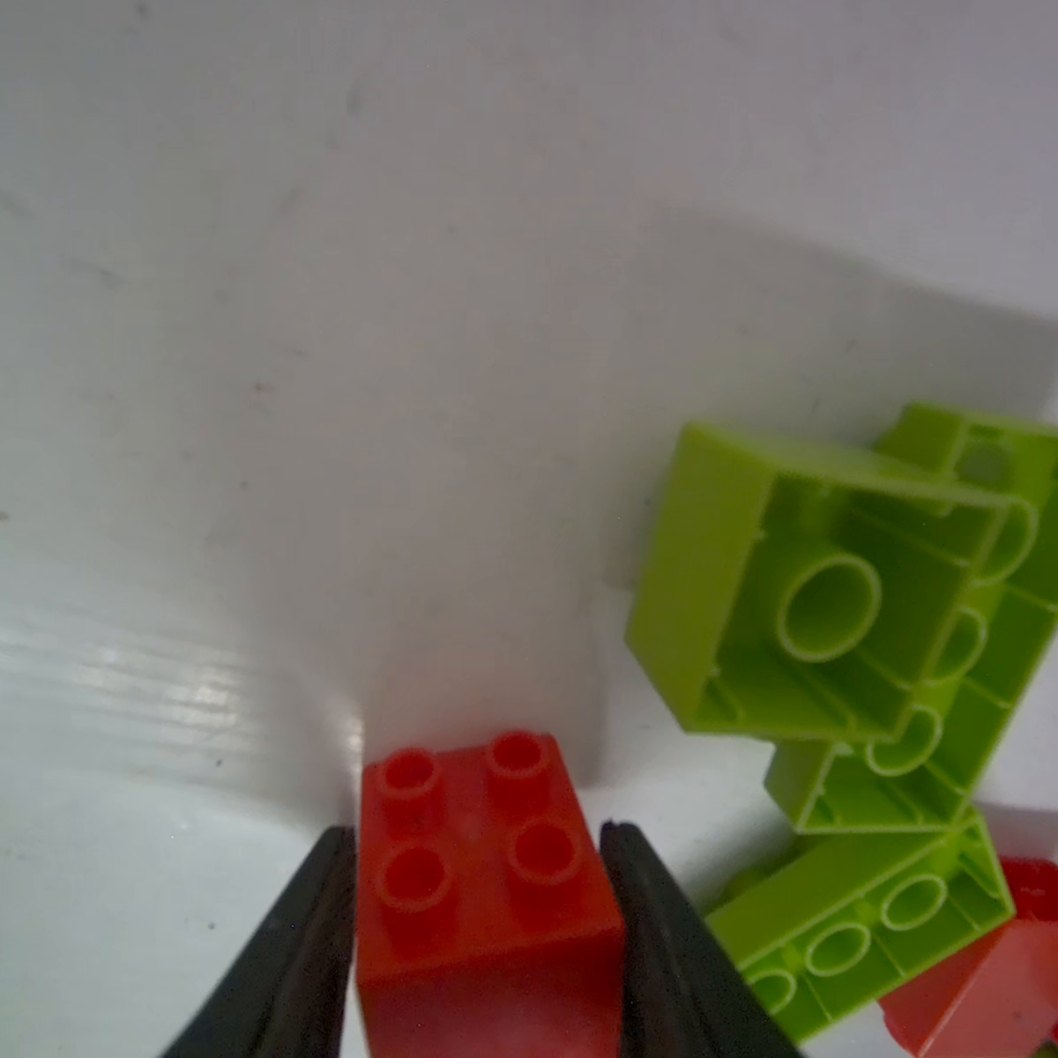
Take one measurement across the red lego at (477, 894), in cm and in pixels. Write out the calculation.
Real span ≈ 3.3 cm
Opposite edges: (358, 894), (614, 894)
Apparent span = 614 − 358 = 256 px
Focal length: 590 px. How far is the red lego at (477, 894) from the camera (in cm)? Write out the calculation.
Depth = focal length × real span / apparent span = 590 × 3.3 / 256 = 7.6 cm
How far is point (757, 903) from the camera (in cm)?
11.0
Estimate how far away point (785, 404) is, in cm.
8.4
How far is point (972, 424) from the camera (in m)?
0.075
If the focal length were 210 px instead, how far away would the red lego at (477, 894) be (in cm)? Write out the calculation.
Depth = focal length × real span / apparent span = 210 × 3.3 / 256 = 2.7 cm
